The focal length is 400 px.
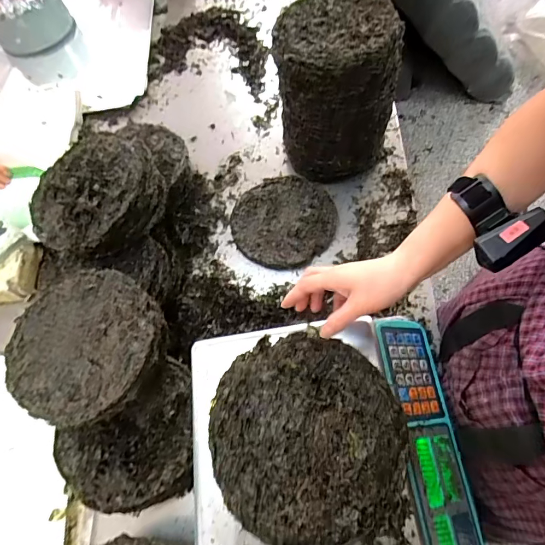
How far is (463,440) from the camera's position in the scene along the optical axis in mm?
495

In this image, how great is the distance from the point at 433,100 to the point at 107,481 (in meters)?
1.979

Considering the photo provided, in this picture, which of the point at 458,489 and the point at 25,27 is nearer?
the point at 458,489

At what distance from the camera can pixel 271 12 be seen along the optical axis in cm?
102.4

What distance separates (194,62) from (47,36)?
39.2 cm

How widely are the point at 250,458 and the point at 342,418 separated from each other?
0.340ft

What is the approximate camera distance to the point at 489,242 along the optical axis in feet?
1.163

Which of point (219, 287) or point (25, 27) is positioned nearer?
point (219, 287)

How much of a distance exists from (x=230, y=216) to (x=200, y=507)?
0.508m

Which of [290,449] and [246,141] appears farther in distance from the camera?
[246,141]

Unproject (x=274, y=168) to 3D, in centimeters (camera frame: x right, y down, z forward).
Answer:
(0.6, -21.9, 84.0)

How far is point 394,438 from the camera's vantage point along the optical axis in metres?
0.407

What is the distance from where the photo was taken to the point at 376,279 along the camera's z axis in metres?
0.399

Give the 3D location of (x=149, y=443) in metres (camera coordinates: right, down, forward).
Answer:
(-0.166, 0.233, 0.566)

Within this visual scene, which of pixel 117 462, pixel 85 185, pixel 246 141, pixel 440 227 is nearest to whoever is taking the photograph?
pixel 440 227

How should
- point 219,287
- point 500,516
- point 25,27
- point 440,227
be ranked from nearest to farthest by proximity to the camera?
point 440,227, point 500,516, point 219,287, point 25,27

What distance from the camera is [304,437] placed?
0.419 metres

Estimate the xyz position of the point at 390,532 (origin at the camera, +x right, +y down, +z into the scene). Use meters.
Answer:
(0.122, 0.267, 0.405)

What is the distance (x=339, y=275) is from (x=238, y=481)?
23.2 centimetres

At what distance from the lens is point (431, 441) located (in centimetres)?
48.1

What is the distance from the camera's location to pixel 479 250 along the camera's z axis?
0.361m

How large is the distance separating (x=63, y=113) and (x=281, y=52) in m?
0.577

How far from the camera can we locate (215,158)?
0.877m
